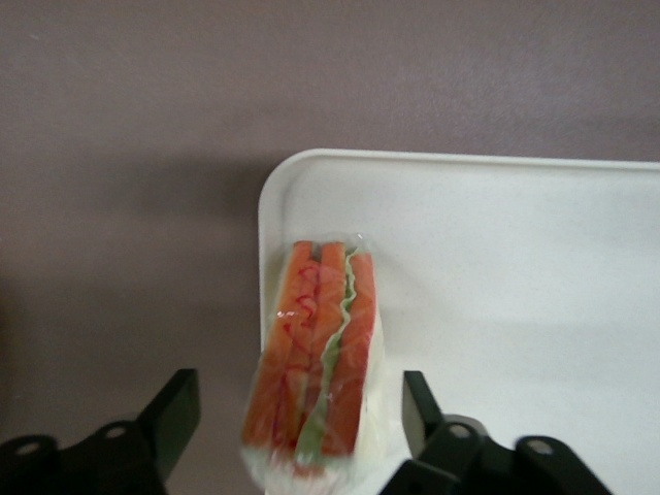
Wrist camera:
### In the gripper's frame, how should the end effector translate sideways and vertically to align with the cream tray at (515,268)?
You'd move 11.4 cm to the right and 3.3 cm up.

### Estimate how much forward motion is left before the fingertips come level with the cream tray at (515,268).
6.4 cm along the approach axis.

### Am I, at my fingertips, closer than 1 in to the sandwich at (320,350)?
yes

